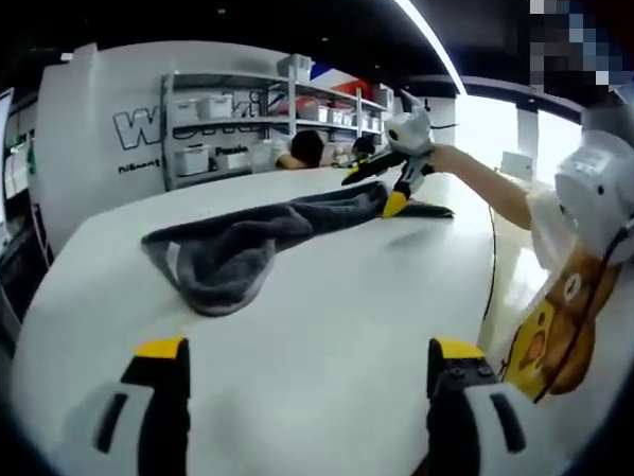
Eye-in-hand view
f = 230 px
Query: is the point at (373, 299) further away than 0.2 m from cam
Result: Yep
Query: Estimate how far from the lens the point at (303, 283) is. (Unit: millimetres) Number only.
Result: 270
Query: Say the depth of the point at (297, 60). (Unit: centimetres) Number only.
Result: 234.9
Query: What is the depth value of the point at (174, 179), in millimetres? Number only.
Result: 1894
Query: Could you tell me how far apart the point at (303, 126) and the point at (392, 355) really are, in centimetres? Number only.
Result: 338.9
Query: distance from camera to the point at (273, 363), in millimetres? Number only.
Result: 160
